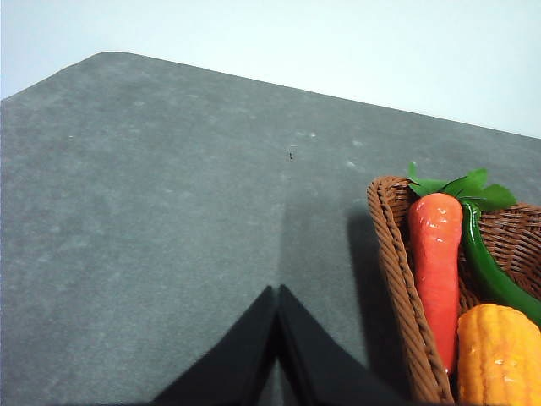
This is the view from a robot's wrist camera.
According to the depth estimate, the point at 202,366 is seventy-nine millimetres from the camera.
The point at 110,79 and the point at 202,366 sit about six hundred nine millimetres from each other.
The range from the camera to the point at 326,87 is seven hundred thirty-nine millimetres.
